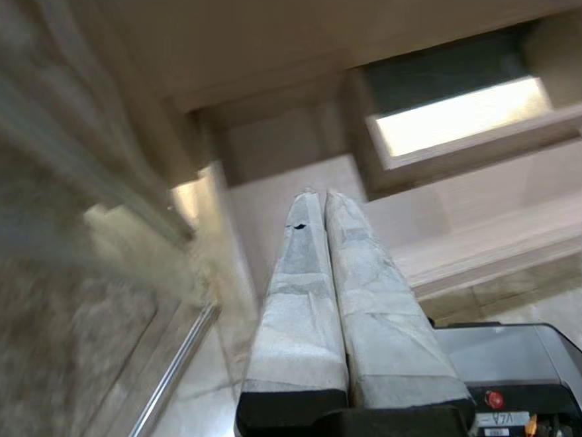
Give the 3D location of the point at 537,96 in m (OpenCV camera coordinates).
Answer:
(0.474, -0.235, 0.834)

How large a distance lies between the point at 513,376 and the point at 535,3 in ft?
1.825

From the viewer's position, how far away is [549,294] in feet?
3.101

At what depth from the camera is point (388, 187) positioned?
0.738 meters

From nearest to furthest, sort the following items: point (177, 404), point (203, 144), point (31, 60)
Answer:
point (31, 60) < point (203, 144) < point (177, 404)

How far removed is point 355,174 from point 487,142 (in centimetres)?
21.4

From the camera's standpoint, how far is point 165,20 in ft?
1.338

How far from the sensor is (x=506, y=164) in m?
0.764

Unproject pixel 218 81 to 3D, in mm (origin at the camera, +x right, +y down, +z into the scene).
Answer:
(-95, -172, 534)

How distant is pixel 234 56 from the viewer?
19.60 inches

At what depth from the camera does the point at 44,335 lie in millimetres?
866

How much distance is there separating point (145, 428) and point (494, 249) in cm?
73.5

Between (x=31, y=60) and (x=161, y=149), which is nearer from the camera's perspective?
(x=31, y=60)

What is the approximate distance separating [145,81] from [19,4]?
0.164 metres

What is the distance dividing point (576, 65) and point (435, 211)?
1.120ft

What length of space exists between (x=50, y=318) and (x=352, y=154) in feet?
2.323

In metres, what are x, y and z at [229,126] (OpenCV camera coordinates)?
(-0.114, -0.161, 0.749)

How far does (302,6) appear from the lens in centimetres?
45.3

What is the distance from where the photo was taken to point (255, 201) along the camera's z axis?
2.386ft

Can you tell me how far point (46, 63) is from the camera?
369 millimetres

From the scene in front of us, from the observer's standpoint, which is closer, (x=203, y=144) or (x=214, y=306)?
(x=203, y=144)

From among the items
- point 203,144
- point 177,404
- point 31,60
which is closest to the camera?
point 31,60

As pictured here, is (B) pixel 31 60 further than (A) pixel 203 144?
No
